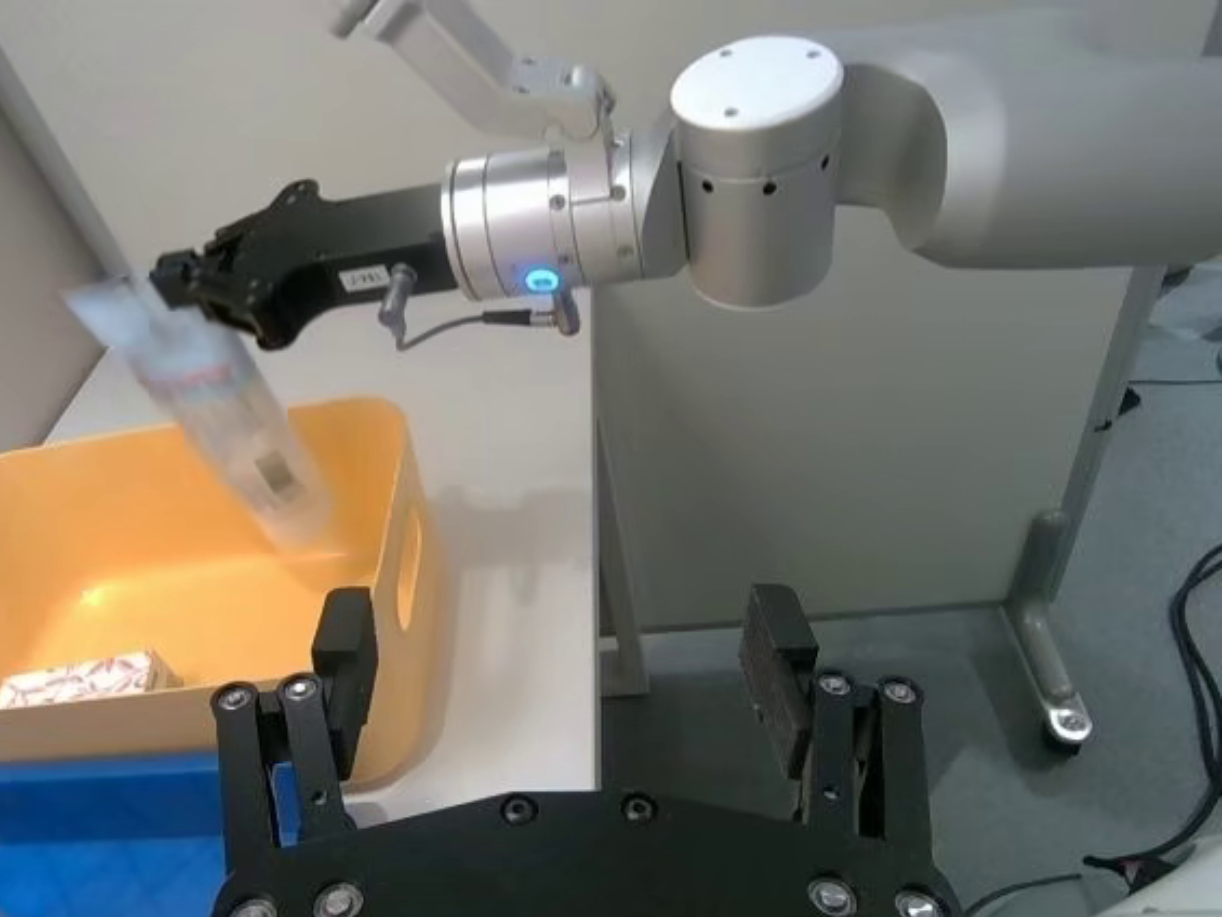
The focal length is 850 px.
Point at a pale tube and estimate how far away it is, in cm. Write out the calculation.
Pixel: (206, 414)
Endpoints: (119, 282), (326, 517)
Span in the image = √((326 - 119)² + (517 - 282)²) = 313 px
Real span ≈ 16.1 cm
Depth = focal length · real span / span in the image = 850 · 16.1 / 313 = 43.7 cm
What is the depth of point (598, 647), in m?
0.477
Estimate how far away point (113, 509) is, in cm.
51.7
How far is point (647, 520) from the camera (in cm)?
112.6
